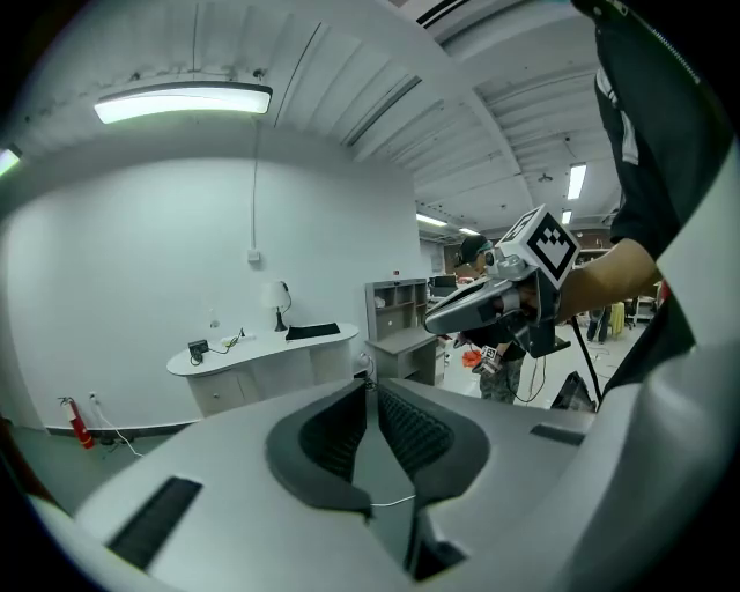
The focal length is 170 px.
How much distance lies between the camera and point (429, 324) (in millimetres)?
193

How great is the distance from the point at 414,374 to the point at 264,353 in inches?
71.22

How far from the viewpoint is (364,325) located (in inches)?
69.57

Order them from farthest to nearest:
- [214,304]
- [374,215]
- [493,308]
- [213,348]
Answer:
[374,215] → [214,304] → [213,348] → [493,308]

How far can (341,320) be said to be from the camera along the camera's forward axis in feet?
5.278

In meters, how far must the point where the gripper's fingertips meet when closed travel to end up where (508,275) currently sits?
0.165

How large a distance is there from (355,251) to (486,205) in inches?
132.67

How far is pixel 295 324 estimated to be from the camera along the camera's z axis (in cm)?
135.5

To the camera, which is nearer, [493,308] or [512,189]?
[493,308]

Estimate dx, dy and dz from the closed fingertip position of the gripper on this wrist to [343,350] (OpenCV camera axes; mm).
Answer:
(-184, 297, 990)

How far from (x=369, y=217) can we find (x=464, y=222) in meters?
3.793

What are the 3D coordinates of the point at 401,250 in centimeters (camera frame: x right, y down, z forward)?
(36.9, -56.6, 204.4)

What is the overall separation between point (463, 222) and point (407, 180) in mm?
2973

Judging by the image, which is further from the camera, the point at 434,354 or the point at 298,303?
the point at 434,354

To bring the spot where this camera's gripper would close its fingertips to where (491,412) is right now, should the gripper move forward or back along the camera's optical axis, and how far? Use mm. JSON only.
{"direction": "back", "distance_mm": 48}

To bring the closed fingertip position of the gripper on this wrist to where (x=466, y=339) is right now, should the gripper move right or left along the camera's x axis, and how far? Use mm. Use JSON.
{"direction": "right", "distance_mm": 113}

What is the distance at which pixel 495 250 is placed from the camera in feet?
0.620

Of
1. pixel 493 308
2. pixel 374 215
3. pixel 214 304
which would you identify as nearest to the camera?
pixel 493 308

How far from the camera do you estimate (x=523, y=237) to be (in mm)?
132

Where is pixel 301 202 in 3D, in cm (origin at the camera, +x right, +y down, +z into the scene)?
(-59.4, -80.4, 132.1)

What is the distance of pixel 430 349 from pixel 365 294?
0.969 metres

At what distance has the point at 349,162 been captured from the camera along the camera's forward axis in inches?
61.46

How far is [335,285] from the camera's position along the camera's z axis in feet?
5.111

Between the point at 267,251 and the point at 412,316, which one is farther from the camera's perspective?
the point at 412,316

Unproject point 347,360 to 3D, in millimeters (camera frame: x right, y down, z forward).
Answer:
(-159, 424, 1128)

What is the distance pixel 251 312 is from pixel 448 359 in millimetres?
2596

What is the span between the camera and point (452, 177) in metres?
2.226
